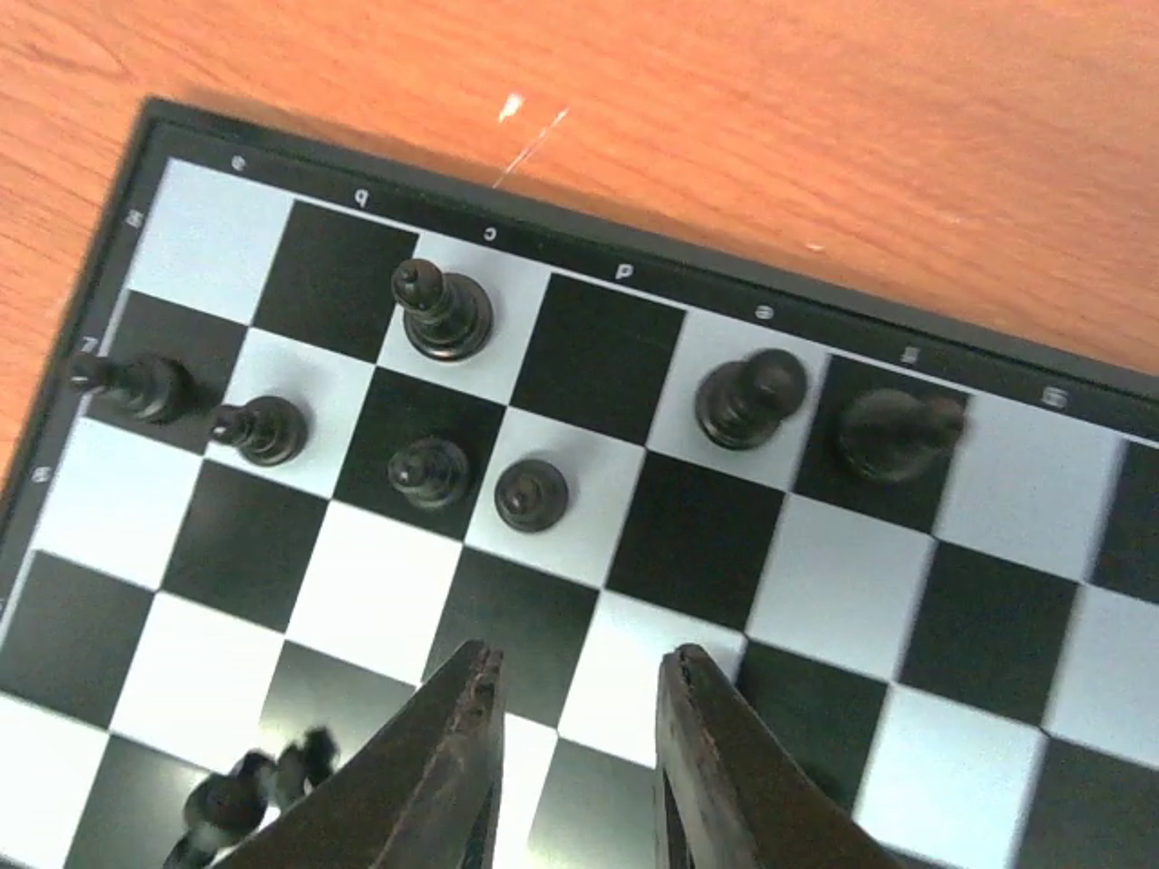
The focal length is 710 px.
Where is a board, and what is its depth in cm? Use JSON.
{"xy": [938, 638], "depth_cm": 14.6}
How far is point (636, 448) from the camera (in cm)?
15.3
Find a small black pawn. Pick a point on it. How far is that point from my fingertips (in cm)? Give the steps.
Where the fingertips would meet: at (589, 672), depth ≈ 9.6 cm
Small black pawn: at (267, 429), depth ≈ 14.8 cm
Forward = object depth − fingertip depth = 14.8 − 9.6 = 5.2 cm
Right of the fingertips ≈ -6.7 cm
Down from the fingertips ≈ -3.3 cm
Straight-line distance = √(forward² + right² + down²) = √(5.2² + (-6.7)² + (-3.3)²) = 9.1 cm
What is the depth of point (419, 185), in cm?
16.2
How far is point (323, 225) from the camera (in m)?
0.16
